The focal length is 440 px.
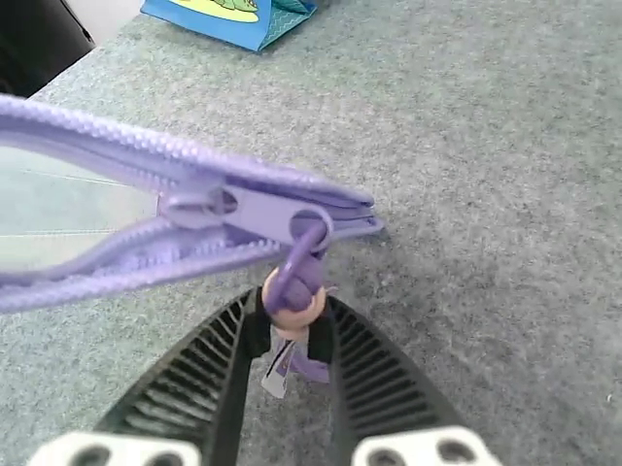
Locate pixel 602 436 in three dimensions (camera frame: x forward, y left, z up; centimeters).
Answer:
(17.7, -11.4, -8.2)

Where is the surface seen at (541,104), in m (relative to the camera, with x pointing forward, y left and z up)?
(0.292, -0.147, 0.086)

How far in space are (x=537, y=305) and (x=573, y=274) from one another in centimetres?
2.5

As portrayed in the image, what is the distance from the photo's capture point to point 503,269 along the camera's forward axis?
0.230 metres

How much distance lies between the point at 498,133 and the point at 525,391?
0.166 meters

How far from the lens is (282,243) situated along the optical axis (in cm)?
10.5

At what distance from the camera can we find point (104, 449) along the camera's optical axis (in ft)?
0.235

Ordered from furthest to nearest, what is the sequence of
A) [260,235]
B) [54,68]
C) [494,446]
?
1. [54,68]
2. [494,446]
3. [260,235]

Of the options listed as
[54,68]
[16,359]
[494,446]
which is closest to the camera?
[494,446]

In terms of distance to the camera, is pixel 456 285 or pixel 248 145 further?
pixel 248 145

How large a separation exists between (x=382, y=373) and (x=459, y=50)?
318mm

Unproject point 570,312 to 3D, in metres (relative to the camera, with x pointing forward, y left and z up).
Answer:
(0.209, -0.119, -0.037)

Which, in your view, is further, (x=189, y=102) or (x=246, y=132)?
(x=189, y=102)

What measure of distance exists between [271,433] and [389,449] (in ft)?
0.500

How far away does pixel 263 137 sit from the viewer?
347 mm

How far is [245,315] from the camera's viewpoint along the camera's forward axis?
123 millimetres

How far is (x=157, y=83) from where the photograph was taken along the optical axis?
438mm

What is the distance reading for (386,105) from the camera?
330 millimetres

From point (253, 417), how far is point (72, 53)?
1224mm

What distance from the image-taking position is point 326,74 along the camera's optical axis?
1.229 ft

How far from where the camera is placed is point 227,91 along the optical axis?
397mm

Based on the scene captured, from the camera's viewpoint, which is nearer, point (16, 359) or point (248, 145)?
point (16, 359)

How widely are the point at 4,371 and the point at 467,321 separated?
0.928 feet
